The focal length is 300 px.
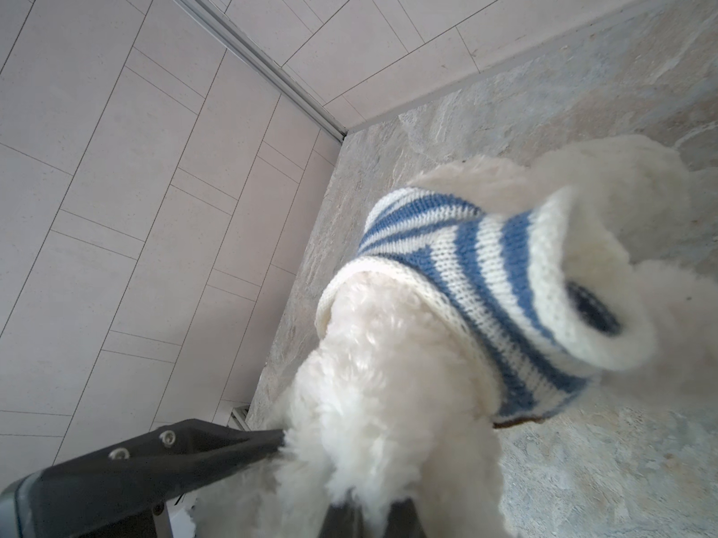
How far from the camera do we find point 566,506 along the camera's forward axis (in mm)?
249

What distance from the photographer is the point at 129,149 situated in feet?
1.976

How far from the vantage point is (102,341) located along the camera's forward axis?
1.932ft

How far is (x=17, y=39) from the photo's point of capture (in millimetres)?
516

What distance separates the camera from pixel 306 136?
81.3 cm

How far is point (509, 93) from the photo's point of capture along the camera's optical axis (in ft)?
1.520

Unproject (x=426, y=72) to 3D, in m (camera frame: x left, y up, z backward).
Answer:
(-0.127, 0.346, -0.596)

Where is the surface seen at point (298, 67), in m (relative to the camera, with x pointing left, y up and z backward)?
(0.136, 0.418, -0.709)

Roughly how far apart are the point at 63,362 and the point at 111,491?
66.1cm

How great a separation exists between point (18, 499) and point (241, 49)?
2.609ft

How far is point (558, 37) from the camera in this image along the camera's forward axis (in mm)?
449

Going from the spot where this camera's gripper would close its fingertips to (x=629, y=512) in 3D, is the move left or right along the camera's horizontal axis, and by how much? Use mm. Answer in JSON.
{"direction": "right", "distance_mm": 213}

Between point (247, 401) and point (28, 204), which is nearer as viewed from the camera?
point (28, 204)

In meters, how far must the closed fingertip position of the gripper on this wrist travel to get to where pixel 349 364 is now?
0.029

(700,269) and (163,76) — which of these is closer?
(700,269)

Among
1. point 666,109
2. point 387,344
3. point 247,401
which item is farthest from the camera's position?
point 247,401

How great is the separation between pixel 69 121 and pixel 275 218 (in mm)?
388

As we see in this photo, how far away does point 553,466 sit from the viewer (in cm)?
26.6

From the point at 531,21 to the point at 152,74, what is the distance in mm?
666

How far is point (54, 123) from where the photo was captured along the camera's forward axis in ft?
1.783

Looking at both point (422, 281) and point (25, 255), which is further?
point (25, 255)

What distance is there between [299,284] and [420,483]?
2.180 feet

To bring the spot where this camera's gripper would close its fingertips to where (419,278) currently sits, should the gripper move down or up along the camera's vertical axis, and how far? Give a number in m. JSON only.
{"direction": "up", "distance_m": 0.053}

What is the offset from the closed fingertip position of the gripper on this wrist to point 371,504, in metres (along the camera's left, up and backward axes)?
(-0.002, 0.006, 0.025)

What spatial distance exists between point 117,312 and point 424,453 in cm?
72.0

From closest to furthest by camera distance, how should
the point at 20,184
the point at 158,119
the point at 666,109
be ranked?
the point at 666,109, the point at 20,184, the point at 158,119

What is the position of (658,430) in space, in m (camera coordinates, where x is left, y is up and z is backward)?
(-0.239, -0.120, -0.228)
